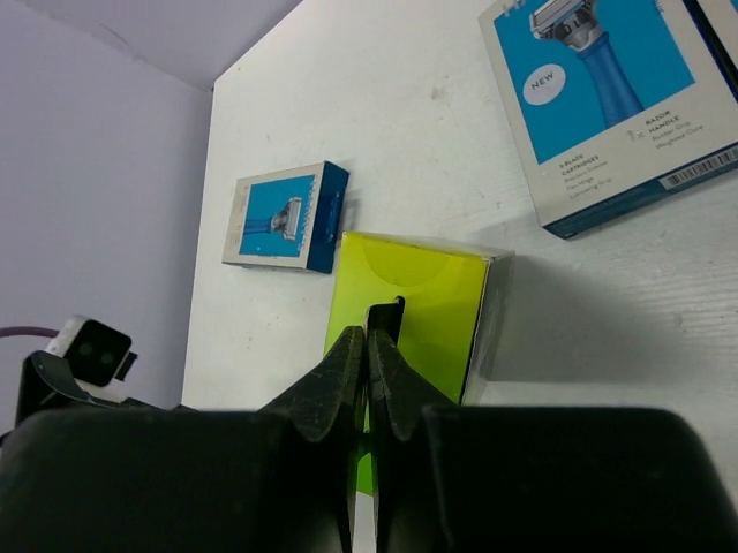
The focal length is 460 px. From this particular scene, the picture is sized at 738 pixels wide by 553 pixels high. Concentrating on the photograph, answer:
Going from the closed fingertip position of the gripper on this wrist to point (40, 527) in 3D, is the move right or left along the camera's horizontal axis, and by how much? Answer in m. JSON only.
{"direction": "left", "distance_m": 0.018}

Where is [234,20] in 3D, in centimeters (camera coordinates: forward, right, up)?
(67.5, -19.8, 38.3)

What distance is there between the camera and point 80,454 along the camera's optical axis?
32 mm

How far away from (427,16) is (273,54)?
0.303m

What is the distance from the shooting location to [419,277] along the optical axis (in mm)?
152

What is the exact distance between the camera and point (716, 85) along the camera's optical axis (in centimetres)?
22.9

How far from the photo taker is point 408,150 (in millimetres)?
430

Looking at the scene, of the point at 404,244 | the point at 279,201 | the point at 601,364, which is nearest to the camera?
the point at 404,244

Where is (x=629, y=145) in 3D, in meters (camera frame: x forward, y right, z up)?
(0.254, 0.148, 0.073)

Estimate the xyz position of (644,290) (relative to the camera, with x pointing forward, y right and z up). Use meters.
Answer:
(0.267, 0.165, -0.009)

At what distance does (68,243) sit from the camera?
64.5cm

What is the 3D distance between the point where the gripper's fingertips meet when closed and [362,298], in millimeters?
17

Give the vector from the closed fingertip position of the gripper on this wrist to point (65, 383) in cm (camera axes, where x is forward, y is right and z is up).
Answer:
(10.0, -16.4, -4.1)

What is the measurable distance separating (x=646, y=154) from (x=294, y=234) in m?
0.331

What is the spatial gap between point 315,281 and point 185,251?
0.374 meters

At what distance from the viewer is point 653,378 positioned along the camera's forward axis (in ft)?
0.838

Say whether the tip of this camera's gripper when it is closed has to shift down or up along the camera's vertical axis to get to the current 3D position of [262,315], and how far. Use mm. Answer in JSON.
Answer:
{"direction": "down", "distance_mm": 31}

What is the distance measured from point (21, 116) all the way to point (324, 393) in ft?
2.480

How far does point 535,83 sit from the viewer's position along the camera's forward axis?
0.305m

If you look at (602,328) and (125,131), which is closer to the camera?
(602,328)

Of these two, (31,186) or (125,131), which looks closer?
(31,186)

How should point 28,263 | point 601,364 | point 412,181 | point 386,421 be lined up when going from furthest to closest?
point 28,263
point 412,181
point 601,364
point 386,421

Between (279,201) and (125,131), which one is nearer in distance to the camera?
(279,201)

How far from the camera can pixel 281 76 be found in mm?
635

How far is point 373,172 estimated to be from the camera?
462 millimetres

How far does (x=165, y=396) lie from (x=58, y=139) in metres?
0.415

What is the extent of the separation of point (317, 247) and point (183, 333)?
39.8cm
